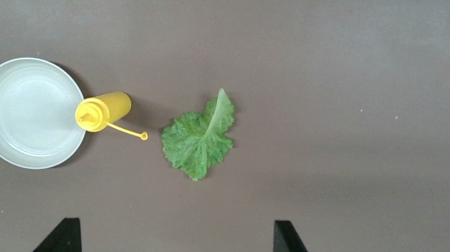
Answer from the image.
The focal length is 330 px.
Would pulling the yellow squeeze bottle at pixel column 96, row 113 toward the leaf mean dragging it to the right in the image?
Yes
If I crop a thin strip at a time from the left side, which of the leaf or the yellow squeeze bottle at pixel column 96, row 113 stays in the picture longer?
The leaf
